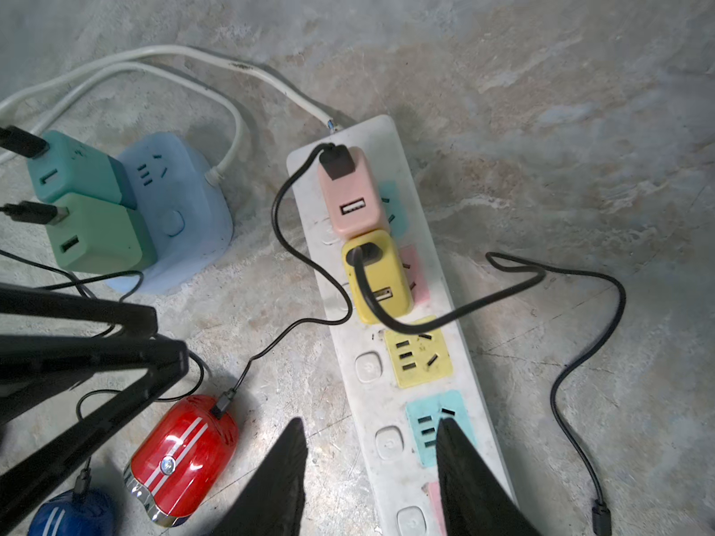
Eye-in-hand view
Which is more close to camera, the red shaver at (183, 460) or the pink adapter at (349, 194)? pink adapter
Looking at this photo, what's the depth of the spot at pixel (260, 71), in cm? 24.4
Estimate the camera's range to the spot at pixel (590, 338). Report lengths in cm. 19.2
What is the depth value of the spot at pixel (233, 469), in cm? 21.9
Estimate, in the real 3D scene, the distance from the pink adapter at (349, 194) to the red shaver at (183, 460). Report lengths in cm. 19.5
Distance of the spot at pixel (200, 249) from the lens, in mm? 224
